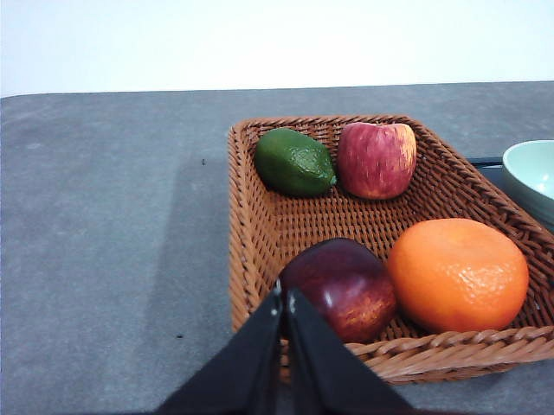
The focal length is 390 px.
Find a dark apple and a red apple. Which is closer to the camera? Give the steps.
Dark apple: pixel (342, 288), depth ≈ 19.6 cm
Red apple: pixel (376, 159), depth ≈ 33.0 cm
Compare the depths: 19.6 < 33.0
Closer to the camera: dark apple
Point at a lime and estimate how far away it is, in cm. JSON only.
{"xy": [294, 161], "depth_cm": 34.4}
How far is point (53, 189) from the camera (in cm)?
39.9
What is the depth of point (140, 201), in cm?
38.4
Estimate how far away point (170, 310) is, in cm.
26.9
